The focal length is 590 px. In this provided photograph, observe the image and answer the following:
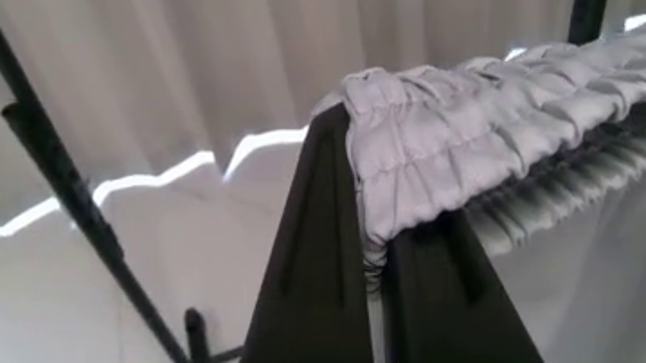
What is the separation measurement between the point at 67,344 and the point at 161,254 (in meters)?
0.28

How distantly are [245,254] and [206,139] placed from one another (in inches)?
13.97

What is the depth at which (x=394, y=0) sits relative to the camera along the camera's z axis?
1468mm

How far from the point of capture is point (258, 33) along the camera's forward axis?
1.45 m

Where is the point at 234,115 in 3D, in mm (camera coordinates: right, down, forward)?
(-239, -181, 1595)

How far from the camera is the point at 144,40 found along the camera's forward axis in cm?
138.0

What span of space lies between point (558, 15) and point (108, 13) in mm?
1234

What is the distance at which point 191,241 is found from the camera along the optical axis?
1.47 meters

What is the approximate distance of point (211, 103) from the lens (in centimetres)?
152.4

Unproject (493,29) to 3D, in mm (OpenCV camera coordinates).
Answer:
(494, -438, 1664)

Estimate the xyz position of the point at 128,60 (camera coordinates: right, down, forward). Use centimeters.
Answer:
(-47.0, -29.6, 139.3)

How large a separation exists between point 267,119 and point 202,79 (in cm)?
24.5

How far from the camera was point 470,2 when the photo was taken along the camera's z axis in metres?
1.57

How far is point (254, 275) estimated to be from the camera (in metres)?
1.37

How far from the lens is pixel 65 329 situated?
1337mm

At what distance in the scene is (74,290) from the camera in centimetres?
141.0

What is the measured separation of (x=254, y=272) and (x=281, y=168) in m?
0.33

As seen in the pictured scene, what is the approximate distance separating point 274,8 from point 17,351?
98.8 cm
